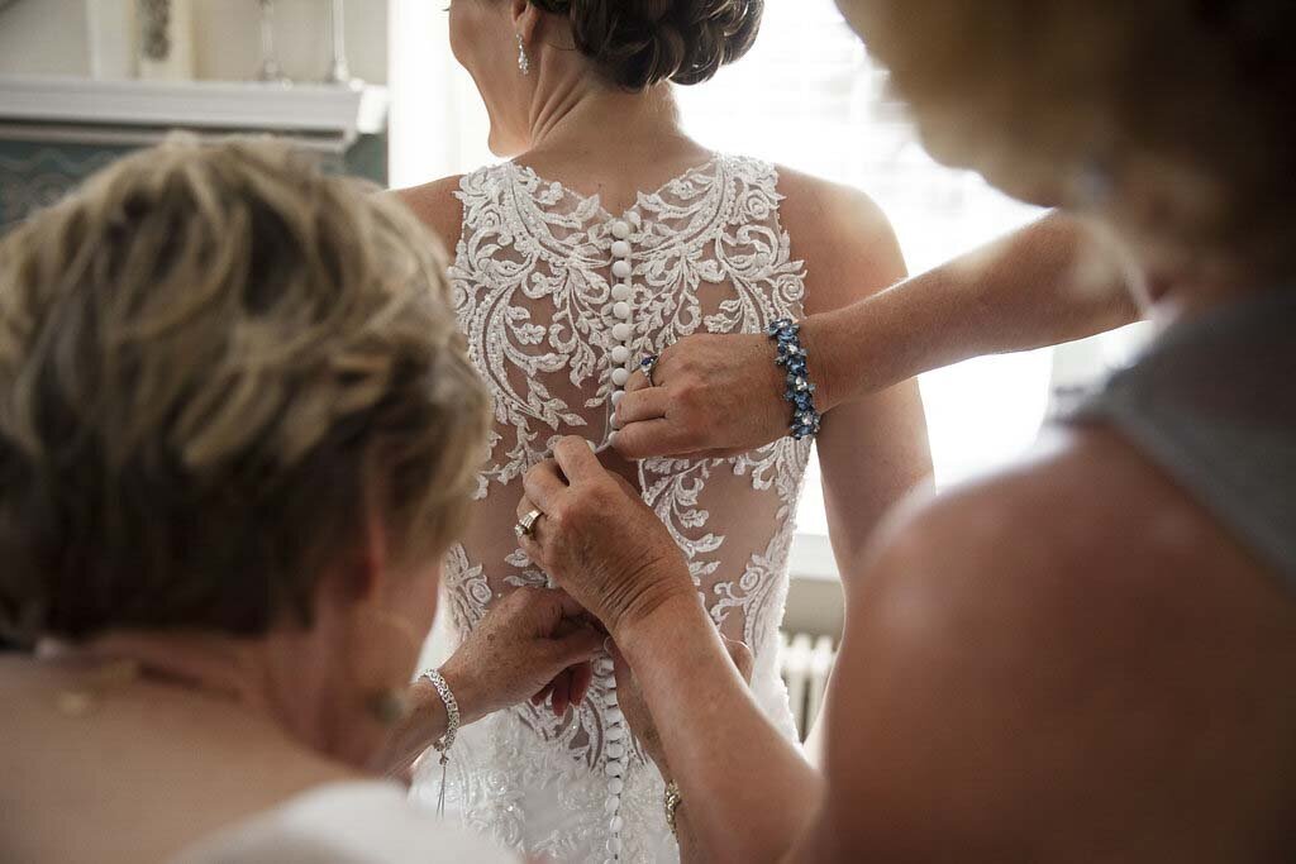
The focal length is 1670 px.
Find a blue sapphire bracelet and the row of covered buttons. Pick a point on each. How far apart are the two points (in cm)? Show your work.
Blue sapphire bracelet: at (796, 377), depth ≈ 108.6 cm
Row of covered buttons: at (622, 310), depth ≈ 112.0 cm
Offset across the image ≈ 12.3 cm
Depth offset = 112.0 − 108.6 = 3.4 cm
Total distance = √(offset across the image² + depth offset²) = √(12.3² + 3.4²) = 12.8 cm
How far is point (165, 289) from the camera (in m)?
0.701
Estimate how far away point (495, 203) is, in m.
1.134
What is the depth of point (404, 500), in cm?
75.3
